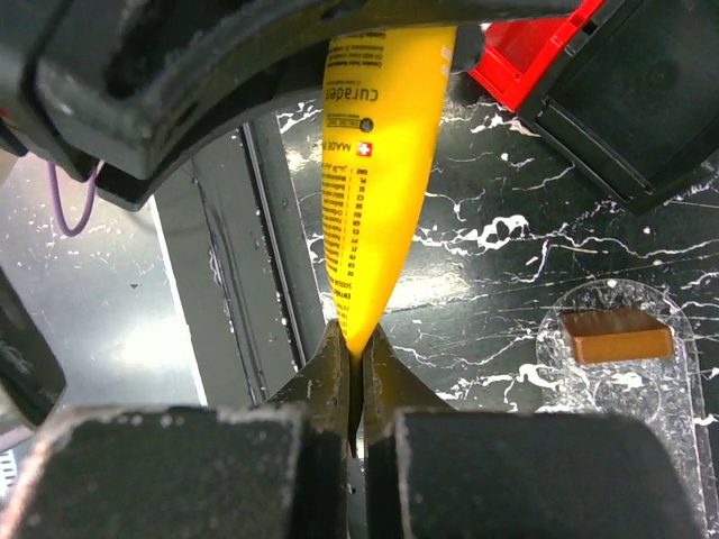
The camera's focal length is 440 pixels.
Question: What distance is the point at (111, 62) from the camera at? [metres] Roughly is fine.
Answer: 0.05 metres

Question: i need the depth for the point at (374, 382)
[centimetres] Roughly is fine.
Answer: 9 centimetres

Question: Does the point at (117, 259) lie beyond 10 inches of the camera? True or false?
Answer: true

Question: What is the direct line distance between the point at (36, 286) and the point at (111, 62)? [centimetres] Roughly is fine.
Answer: 63 centimetres

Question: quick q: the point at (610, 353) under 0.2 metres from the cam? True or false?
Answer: false

